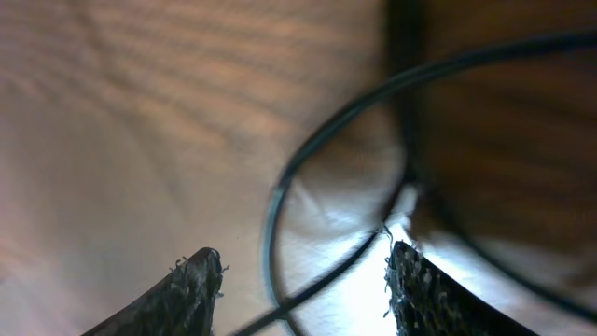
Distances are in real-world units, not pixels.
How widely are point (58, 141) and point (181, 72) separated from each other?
0.472 feet

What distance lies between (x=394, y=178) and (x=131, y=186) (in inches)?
6.14

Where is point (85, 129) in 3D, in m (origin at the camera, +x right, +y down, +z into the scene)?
(-0.136, -0.024, 0.194)

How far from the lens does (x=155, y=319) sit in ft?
0.202

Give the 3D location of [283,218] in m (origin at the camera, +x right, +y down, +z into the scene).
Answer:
(-0.005, 0.023, 0.132)

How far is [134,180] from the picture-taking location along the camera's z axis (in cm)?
18.1

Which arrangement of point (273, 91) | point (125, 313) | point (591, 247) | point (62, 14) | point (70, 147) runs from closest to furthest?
point (125, 313) < point (591, 247) < point (273, 91) < point (62, 14) < point (70, 147)

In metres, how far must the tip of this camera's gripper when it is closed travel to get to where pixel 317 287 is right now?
0.043

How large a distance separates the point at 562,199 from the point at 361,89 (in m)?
0.065

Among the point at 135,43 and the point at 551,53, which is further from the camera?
the point at 135,43

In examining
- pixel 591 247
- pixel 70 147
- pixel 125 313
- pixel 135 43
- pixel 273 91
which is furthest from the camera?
pixel 70 147

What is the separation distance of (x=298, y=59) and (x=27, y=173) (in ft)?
0.919

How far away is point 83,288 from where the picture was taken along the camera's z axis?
263mm

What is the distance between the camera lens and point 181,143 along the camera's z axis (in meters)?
0.152

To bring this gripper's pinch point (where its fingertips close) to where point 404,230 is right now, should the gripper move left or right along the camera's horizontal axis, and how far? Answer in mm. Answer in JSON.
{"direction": "right", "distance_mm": 39}

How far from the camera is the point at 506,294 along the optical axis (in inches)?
3.75

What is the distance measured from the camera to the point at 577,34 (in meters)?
0.073

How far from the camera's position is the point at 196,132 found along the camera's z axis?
145mm

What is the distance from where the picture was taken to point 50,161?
231mm

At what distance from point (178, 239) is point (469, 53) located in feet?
0.539

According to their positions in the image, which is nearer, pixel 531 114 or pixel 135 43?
pixel 531 114

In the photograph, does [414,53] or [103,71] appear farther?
[103,71]

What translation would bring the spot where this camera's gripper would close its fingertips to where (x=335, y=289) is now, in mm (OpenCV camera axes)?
(17, 17, 33)

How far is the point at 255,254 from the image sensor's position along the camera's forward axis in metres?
0.146

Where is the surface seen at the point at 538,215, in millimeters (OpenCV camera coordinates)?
(70, 14, 86)

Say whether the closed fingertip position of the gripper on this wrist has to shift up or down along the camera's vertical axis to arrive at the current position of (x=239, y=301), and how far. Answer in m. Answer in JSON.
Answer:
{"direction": "down", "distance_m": 0.037}

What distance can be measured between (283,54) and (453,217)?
82 mm
